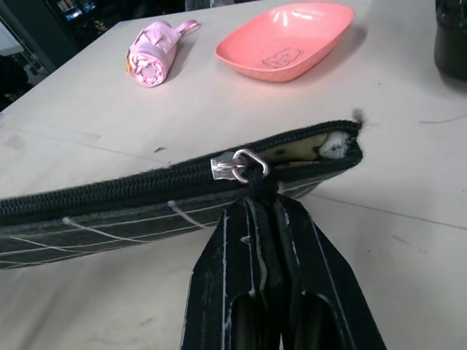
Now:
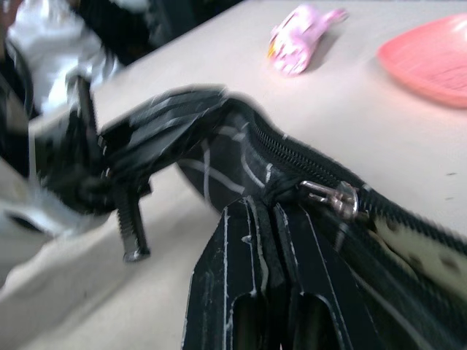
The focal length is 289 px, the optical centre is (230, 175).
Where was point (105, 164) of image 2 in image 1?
out of view
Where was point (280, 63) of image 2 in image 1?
[140, 76]
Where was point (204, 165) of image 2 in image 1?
moved
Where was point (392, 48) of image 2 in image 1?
[229, 44]
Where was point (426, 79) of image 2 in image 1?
[260, 64]
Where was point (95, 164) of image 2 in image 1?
out of view
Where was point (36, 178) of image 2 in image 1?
out of view
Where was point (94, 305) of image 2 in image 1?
out of view
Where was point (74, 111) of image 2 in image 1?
out of view
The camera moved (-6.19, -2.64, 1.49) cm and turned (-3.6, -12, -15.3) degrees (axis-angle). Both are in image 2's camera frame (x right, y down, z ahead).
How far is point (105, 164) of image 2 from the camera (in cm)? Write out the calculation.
Same point in image 1: out of view, so can't triangulate
Depth ≈ 14.9 cm
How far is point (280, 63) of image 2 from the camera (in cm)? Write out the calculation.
Same point in image 1: (140, 76)
Lens distortion: small
With the camera's turn undone = (140, 76) rotated by (3.6, 12, 15.3) degrees = (232, 47)
Parallax in x = 232 - 280 = -48 px
Pixels from centre = 232 - 230 = 2 px
Depth = (focal length * move right - pixels from centre * move ahead) / parallax = (289 * (-6.19) - 2 * 1.49) / (-48) = (-1788.91 - 2.98) / (-48) = -1791.89 / (-48) = 37.3 cm
